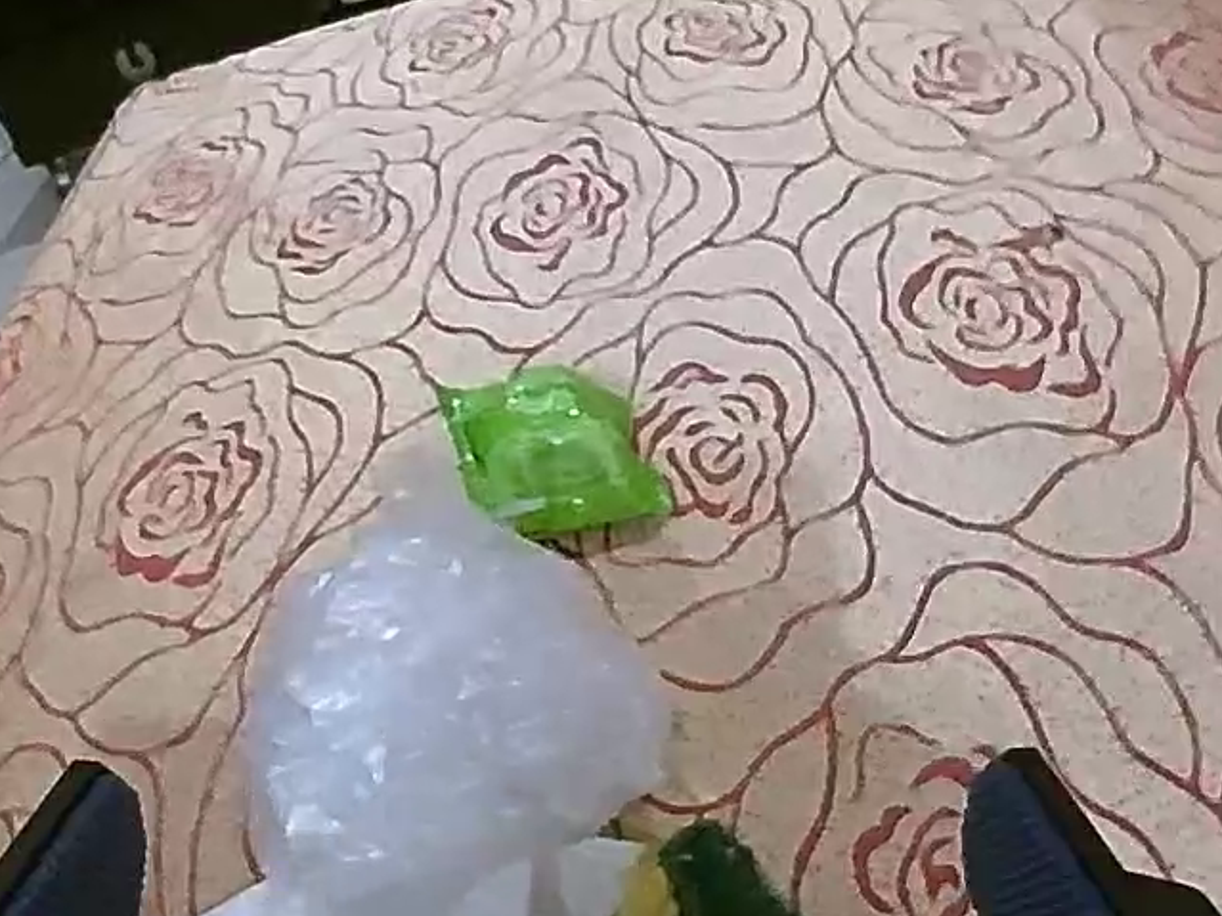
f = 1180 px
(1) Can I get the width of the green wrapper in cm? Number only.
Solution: 4.8
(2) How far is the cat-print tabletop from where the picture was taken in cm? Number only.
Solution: no cat-print tabletop visible
